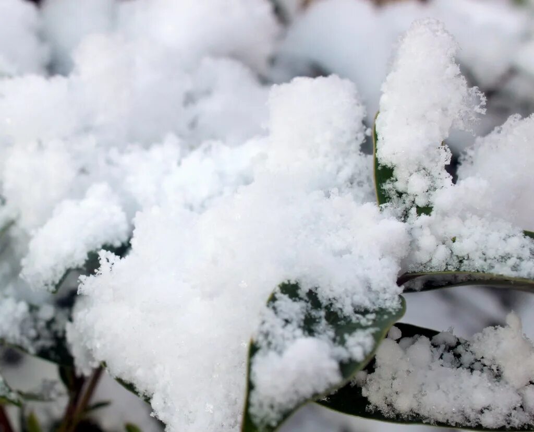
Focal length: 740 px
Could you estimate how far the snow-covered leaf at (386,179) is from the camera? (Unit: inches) It's roughly 6.7 in from the lens.
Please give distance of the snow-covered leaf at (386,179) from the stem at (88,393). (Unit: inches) My estimate is 4.5 in.
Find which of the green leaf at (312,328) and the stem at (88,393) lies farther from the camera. It would be the stem.
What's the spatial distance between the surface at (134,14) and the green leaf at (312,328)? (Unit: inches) The distance is about 6.1 in.
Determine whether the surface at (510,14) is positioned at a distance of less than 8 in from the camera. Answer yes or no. No.
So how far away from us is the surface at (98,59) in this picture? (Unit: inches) Close to 8.8 in.
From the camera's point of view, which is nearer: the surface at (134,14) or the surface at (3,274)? The surface at (3,274) is nearer the lens.
